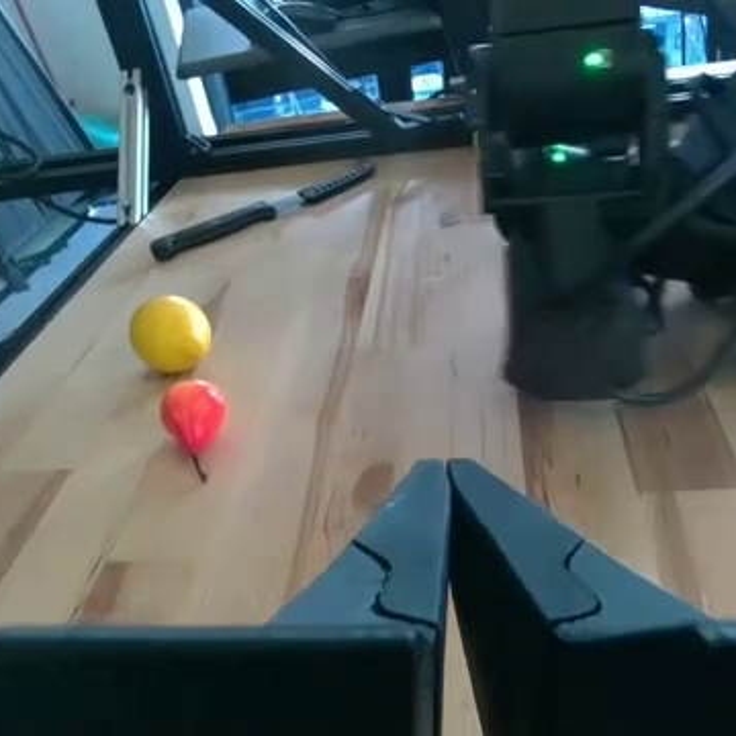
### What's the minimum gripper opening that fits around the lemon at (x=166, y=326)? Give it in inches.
1.8 inches.

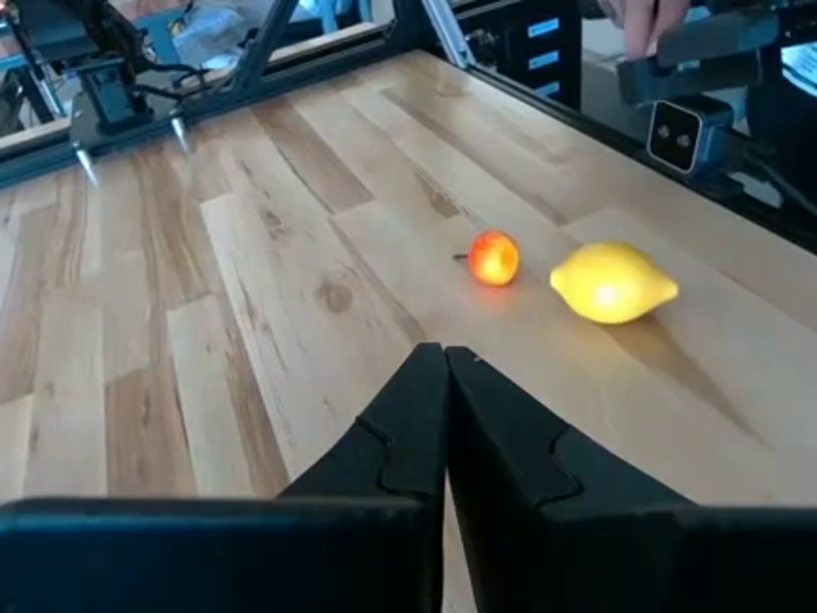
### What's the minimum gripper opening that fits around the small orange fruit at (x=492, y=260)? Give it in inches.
1.2 inches.

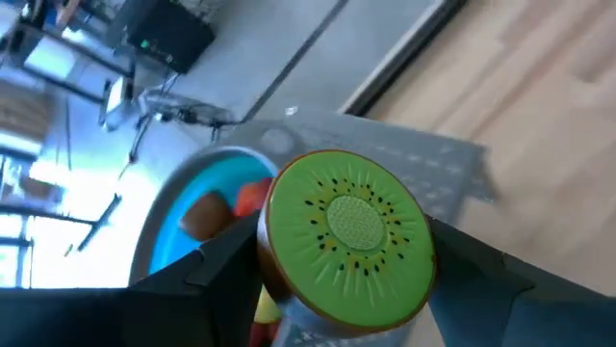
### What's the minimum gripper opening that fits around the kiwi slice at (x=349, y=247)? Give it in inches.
1.9 inches.

